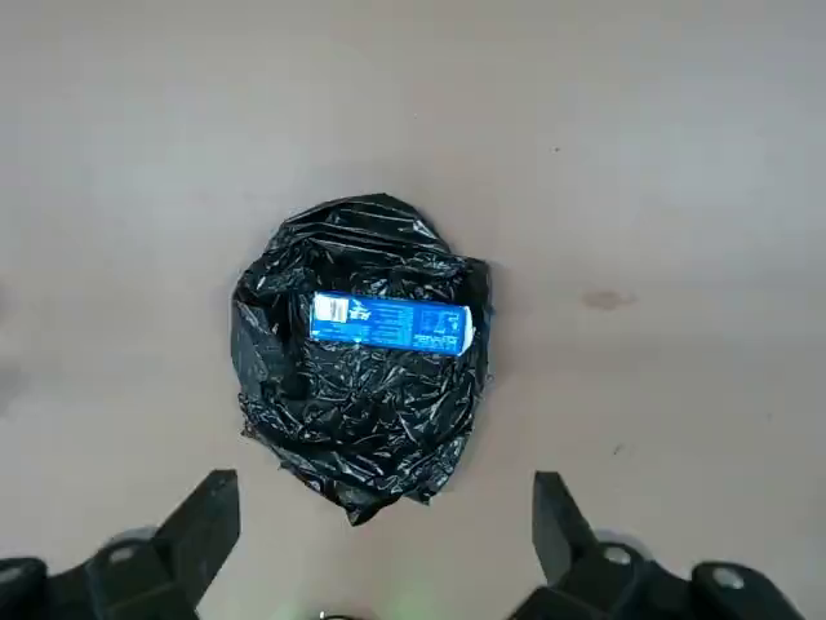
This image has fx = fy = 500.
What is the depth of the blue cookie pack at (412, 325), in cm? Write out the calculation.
Physical size ≈ 18.7 cm
Edges: (310, 314), (473, 332)
Size in the image = √((473 - 310)² + (332 - 314)²) = 164 px
Depth = focal length × physical size / size in the image = 500 × 18.7 / 164 = 57.0 cm
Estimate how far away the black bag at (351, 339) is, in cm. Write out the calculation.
Physical size ≈ 33.2 cm
Edges: (253, 260), (471, 435)
Size in the image = √((471 - 253)² + (435 - 260)²) = 280 px
Depth = focal length × physical size / size in the image = 500 × 33.2 / 280 = 59.3 cm
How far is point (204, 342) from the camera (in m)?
0.647
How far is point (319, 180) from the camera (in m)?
0.607
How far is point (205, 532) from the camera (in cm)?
11.9
